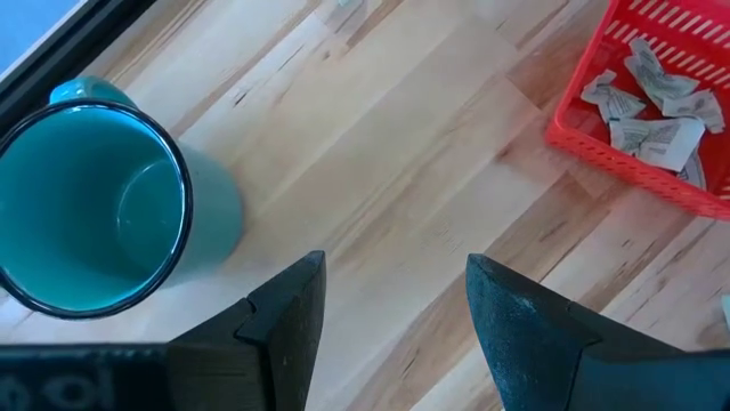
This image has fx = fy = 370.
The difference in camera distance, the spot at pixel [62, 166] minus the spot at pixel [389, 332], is -5.7 centimetres.
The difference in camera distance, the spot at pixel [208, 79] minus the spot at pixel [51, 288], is 9.5 centimetres.
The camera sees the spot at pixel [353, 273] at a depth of 27.4 centimetres.
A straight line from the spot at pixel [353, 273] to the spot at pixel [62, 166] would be 19.2 centimetres long.
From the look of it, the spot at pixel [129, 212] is 26.8 centimetres from the camera.
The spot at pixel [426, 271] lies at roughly 27.2 centimetres from the camera.
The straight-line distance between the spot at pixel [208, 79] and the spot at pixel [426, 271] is 22.3 centimetres.
